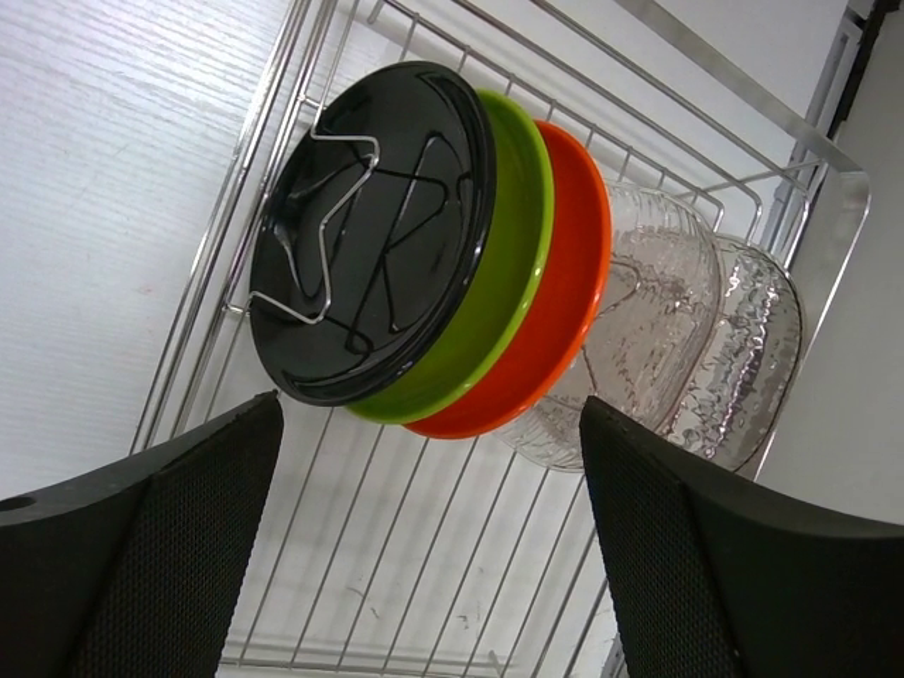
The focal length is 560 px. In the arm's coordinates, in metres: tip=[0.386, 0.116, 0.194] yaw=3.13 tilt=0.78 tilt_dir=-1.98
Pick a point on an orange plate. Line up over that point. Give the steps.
Orange plate: pixel (544, 346)
Spot straight below the gripper: (383, 369)
Gap right in the image: about 0.061 m
Gap up in the image: about 0.006 m
Image right, in the arm's axes = (cos(yaw), sin(yaw)) = (cos(3.13), sin(3.13)) = (-1.000, 0.012)
Image up, in the arm's axes = (-sin(yaw), cos(yaw)) = (-0.012, -1.000)
Move = gap right * image right + gap up * image up = 0.061 * (-1.000, 0.012) + 0.006 * (-0.012, -1.000) = (-0.061, -0.005) m
Target = tip + move = (0.386, 0.116) + (-0.061, -0.005) = (0.325, 0.111) m
Length of the move = sqrt((-0.061)^2 + (-0.005)^2) = 0.061 m
Lined up before moving (within 0.02 m)? 0.061 >= 0.02, so no
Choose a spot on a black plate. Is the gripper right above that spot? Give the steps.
Black plate: pixel (406, 240)
Spot straight below the gripper: (383, 369)
Gap right in the image: about 0.012 m
Gap up in the image: about 0.045 m
Image right, in the arm's axes = (cos(yaw), sin(yaw)) = (cos(3.13), sin(3.13)) = (-1.000, 0.012)
Image up, in the arm's axes = (-sin(yaw), cos(yaw)) = (-0.012, -1.000)
Move = gap right * image right + gap up * image up = 0.012 * (-1.000, 0.012) + 0.045 * (-0.012, -1.000) = (-0.013, -0.045) m
Target = tip + move = (0.386, 0.116) + (-0.013, -0.045) = (0.373, 0.071) m
Length of the move = sqrt((-0.013)^2 + (-0.045)^2) = 0.047 m
Lined up (within 0.02 m)? 0.047 >= 0.02, so no
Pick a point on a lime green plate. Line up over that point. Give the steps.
Lime green plate: pixel (485, 324)
Spot straight below the gripper: (383, 369)
Gap right in the image: about 0.038 m
Gap up in the image: about 0.015 m
Image right, in the arm's axes = (cos(yaw), sin(yaw)) = (cos(3.13), sin(3.13)) = (-1.000, 0.012)
Image up, in the arm's axes = (-sin(yaw), cos(yaw)) = (-0.012, -1.000)
Move = gap right * image right + gap up * image up = 0.038 * (-1.000, 0.012) + 0.015 * (-0.012, -1.000) = (-0.038, -0.015) m
Target = tip + move = (0.386, 0.116) + (-0.038, -0.015) = (0.348, 0.101) m
Length of the move = sqrt((-0.038)^2 + (-0.015)^2) = 0.041 m
Lined up before moving (within 0.02 m)? 0.041 >= 0.02, so no
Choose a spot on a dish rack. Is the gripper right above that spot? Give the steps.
Dish rack: pixel (413, 557)
Spot straight below the gripper: (383, 369)
Gap right in the image: about 0.051 m
Gap up in the image: about -0.159 m
Image right, in the arm's axes = (cos(yaw), sin(yaw)) = (cos(3.13), sin(3.13)) = (-1.000, 0.012)
Image up, in the arm's axes = (-sin(yaw), cos(yaw)) = (-0.012, -1.000)
Move = gap right * image right + gap up * image up = 0.051 * (-1.000, 0.012) + (-0.159) * (-0.012, -1.000) = (-0.049, 0.160) m
Target = tip + move = (0.386, 0.116) + (-0.049, 0.160) = (0.337, 0.276) m
Length of the move = sqrt((-0.049)^2 + 0.160^2) = 0.167 m
Lined up (within 0.02 m)? 0.167 >= 0.02, so no
